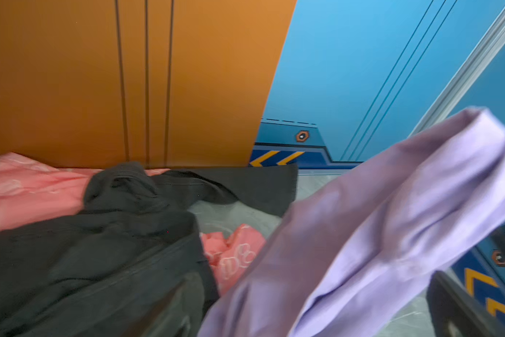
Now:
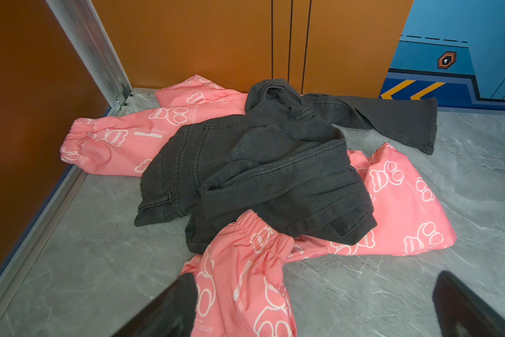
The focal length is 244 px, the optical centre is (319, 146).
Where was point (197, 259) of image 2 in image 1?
out of view
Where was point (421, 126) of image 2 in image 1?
[284, 192]
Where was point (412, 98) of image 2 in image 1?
[279, 164]
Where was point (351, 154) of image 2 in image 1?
[208, 239]
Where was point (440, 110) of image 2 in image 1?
[301, 174]
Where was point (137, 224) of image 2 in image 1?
out of view
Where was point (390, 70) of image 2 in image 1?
[255, 143]
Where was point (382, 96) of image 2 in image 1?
[251, 163]
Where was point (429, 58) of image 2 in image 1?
[288, 135]
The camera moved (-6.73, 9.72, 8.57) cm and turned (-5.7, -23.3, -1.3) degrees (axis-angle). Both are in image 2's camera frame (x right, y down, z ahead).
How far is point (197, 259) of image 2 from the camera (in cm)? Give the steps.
Same point in image 1: out of view, so can't triangulate
Depth by eye ≈ 32.0 cm
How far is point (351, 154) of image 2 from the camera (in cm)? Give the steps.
Same point in image 1: (208, 239)
Lens distortion: small, but non-square pixels can throw off triangulation
Depth by eye ≈ 43.0 cm
